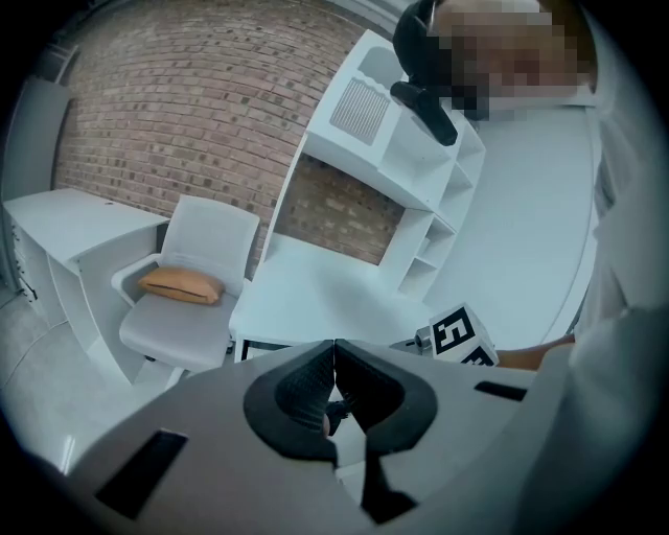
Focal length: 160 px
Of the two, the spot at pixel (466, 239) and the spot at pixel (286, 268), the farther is the spot at pixel (466, 239).
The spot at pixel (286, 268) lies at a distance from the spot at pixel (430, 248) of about 901mm.
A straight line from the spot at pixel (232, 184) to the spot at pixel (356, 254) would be 825mm long.
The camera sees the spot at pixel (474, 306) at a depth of 816mm.
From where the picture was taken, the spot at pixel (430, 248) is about 949mm away.
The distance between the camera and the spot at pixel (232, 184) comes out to 664mm.
